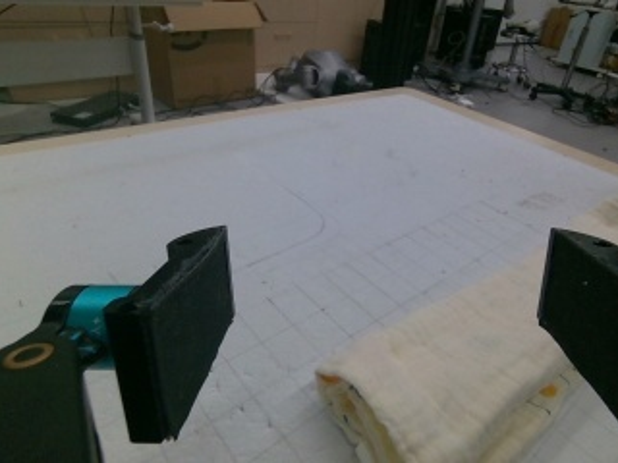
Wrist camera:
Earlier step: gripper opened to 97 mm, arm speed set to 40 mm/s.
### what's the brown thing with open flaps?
a cardboard box

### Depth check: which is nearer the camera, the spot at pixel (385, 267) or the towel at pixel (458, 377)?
the towel at pixel (458, 377)

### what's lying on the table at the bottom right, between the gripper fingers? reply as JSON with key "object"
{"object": "folded cloth"}

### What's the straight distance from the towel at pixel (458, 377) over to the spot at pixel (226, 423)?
0.100 m

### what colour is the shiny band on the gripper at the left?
The shiny band is teal.

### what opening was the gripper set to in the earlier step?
97 mm

